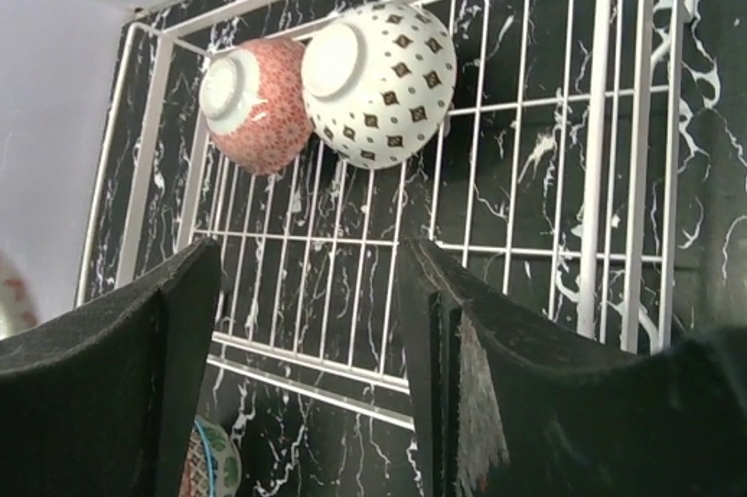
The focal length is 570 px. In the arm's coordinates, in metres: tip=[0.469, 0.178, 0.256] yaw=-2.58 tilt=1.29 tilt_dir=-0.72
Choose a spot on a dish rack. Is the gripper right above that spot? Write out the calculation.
Dish rack: pixel (296, 337)
Where the gripper would land: (613, 303)
Offset right in the picture: about -0.253 m
Offset up in the picture: about -0.012 m
Picture right, in the arm's axes = (cos(yaw), sin(yaw)) = (cos(-2.58), sin(-2.58)) = (-0.846, -0.533)
Picture up, in the arm's axes = (-sin(yaw), cos(yaw)) = (0.533, -0.846)
Move = offset right * picture right + offset up * picture up = -0.253 * (-0.846, -0.533) + (-0.012) * (0.533, -0.846) = (0.208, 0.145) m
Target = tip + move = (0.469, 0.178) + (0.208, 0.145) = (0.677, 0.323) m
Length of the move = sqrt(0.208^2 + 0.145^2) = 0.254 m
Lined up (within 0.02 m)? 0.254 >= 0.02, so no
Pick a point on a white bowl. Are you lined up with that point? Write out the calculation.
White bowl: pixel (378, 69)
Where the gripper would land: (613, 303)
Offset right in the picture: about -0.084 m
Offset up in the picture: about 0.138 m
Picture right, in the arm's axes = (cos(yaw), sin(yaw)) = (cos(-2.58), sin(-2.58)) = (-0.846, -0.533)
Picture up, in the arm's axes = (-sin(yaw), cos(yaw)) = (0.533, -0.846)
Move = offset right * picture right + offset up * picture up = -0.084 * (-0.846, -0.533) + 0.138 * (0.533, -0.846) = (0.145, -0.072) m
Target = tip + move = (0.469, 0.178) + (0.145, -0.072) = (0.614, 0.106) m
Length of the move = sqrt(0.145^2 + (-0.072)^2) = 0.162 m
Lined up (within 0.02 m)? 0.162 >= 0.02, so no
